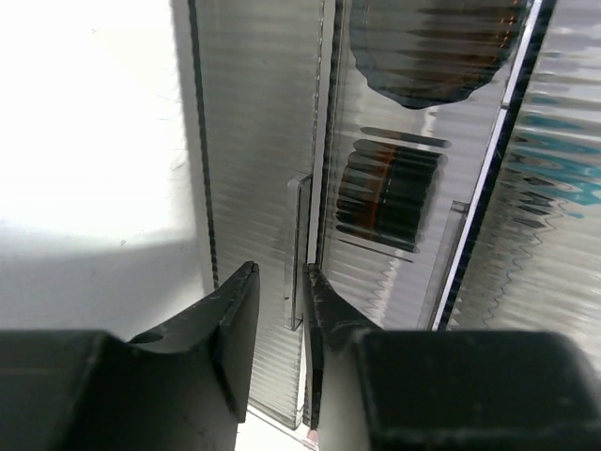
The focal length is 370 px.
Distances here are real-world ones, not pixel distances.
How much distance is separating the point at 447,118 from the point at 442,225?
34 mm

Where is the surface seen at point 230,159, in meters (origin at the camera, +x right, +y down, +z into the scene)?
(-0.025, -0.028, 0.146)

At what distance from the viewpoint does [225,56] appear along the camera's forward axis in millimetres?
128

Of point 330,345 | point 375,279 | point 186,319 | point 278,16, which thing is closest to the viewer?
point 330,345

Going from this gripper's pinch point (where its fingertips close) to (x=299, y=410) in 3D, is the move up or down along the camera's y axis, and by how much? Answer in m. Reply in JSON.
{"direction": "down", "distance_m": 0.080}

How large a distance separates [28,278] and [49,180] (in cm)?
2.9

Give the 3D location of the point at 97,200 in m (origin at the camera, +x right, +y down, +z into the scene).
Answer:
(-0.064, -0.009, 0.119)

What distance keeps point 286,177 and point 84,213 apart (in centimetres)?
6.9

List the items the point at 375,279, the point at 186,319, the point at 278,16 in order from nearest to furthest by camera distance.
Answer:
1. the point at 186,319
2. the point at 278,16
3. the point at 375,279

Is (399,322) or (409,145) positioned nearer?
(409,145)

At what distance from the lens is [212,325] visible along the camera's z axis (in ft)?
0.272

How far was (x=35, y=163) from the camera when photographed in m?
0.099

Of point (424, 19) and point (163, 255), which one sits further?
point (163, 255)

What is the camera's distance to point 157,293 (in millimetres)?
156

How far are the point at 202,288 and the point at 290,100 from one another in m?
0.103

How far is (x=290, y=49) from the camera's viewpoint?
0.116 m

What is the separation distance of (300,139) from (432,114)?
0.144ft

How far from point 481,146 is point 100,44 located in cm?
11.4

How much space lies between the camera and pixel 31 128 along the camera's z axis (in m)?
0.096

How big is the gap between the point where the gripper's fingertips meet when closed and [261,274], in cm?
1.8

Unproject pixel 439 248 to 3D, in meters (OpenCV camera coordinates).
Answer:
(0.049, 0.007, 0.123)

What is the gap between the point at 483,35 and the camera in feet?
0.308

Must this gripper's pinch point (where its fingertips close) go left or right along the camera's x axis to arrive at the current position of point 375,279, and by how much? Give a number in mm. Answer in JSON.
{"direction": "right", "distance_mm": 36}

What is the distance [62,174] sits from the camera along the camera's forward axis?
0.349 feet

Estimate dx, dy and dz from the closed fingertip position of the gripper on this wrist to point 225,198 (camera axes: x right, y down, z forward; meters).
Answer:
(-0.023, -0.030, 0.007)

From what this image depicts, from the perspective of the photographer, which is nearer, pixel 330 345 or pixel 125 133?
pixel 330 345

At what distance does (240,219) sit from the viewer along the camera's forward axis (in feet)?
0.516
